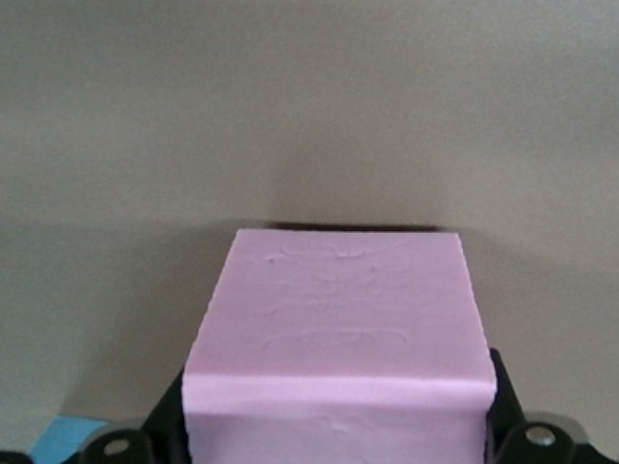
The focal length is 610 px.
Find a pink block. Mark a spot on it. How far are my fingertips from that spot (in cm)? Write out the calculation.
Where the fingertips would meet: pixel (344, 375), depth ≈ 16.4 cm
Pink block: pixel (341, 382), depth ≈ 11.8 cm
Forward = object depth - fingertip depth = 11.8 - 16.4 = -4.6 cm
Right of the fingertips ≈ 0.2 cm
Down from the fingertips ≈ -1.5 cm
Straight-line distance = sqrt(forward^2 + right^2 + down^2) = sqrt((-4.6)^2 + 0.2^2 + (-1.5)^2) = 4.8 cm
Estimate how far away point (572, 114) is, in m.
0.170
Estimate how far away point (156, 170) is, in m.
0.175
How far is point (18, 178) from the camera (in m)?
0.176
